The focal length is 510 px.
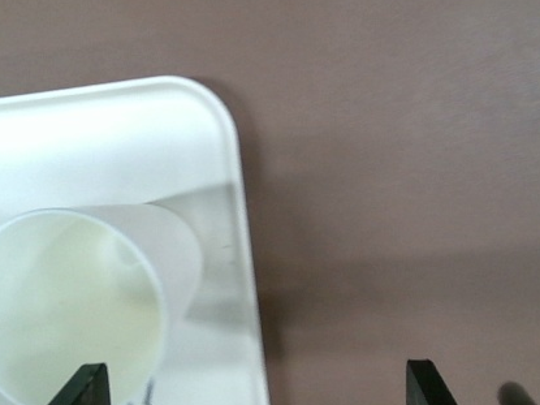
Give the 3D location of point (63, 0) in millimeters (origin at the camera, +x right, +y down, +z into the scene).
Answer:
(-103, -101, 252)

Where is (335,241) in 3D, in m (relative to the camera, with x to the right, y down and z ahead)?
(0.032, 0.019, 0.247)

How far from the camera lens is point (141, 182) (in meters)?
0.25

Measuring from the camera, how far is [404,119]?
23.4 cm

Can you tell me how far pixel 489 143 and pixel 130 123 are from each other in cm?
17.3

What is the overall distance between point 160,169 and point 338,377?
0.449 ft

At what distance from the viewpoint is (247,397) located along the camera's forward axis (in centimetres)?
26.1

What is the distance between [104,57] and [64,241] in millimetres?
93

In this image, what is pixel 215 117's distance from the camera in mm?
242

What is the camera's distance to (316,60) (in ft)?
0.78

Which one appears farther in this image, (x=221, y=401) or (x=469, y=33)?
(x=221, y=401)

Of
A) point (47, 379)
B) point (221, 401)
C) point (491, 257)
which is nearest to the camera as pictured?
point (47, 379)

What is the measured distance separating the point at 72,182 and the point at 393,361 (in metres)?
0.18

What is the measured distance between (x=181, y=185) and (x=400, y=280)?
0.383ft

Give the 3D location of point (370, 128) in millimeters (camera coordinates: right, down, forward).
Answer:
(48, -35, 237)

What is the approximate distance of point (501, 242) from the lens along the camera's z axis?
23.4 centimetres

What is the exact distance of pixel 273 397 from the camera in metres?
0.26

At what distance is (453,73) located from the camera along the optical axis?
22.8cm

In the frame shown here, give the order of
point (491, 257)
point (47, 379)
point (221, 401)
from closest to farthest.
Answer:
point (47, 379) → point (491, 257) → point (221, 401)

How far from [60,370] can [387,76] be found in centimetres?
19.6

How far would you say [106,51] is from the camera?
0.825ft

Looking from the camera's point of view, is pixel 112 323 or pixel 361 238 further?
pixel 112 323

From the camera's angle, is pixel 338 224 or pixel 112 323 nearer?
pixel 338 224
